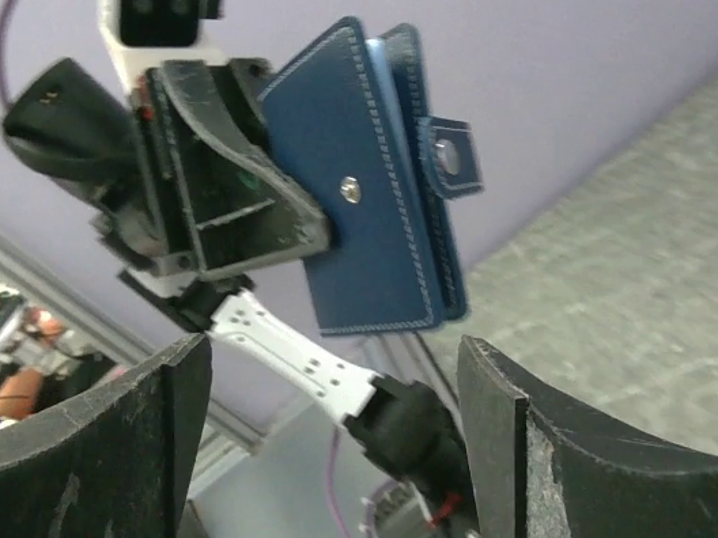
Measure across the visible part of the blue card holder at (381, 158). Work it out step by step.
True span: about 10.3 cm
Opposite edges: (337, 23), (422, 329)
Span in the image = sqrt((422 - 337)^2 + (329 - 23)^2) = 318 px
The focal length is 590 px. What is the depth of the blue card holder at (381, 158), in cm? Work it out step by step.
Distance from the camera = focal length * true span / span in the image = 590 * 10.3 / 318 = 19.1 cm
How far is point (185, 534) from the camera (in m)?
0.820
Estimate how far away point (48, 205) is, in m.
0.712
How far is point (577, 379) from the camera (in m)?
0.620
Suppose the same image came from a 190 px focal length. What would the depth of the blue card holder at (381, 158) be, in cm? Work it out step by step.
Distance from the camera = focal length * true span / span in the image = 190 * 10.3 / 318 = 6.2 cm
